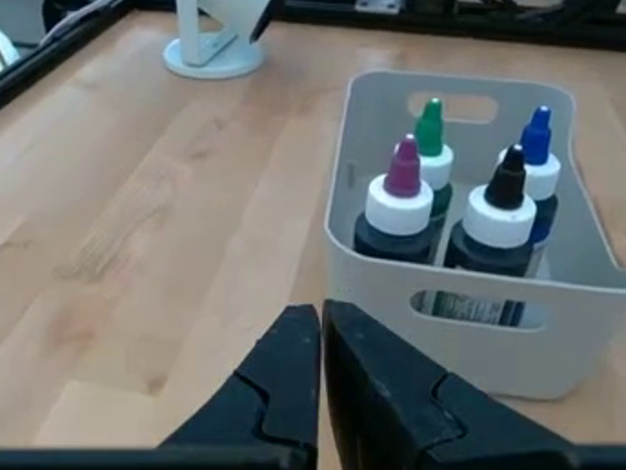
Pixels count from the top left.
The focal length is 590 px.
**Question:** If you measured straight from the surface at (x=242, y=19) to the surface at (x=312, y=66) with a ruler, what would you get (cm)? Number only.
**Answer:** 10.1

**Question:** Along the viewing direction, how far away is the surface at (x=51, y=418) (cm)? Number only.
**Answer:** 27.5

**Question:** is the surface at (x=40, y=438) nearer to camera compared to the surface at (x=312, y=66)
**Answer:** Yes

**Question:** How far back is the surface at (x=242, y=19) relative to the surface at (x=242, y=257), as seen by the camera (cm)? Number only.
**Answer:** 15.8

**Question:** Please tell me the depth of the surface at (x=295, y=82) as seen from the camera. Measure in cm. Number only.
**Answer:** 57.6

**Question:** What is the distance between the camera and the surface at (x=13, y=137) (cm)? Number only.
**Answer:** 47.6

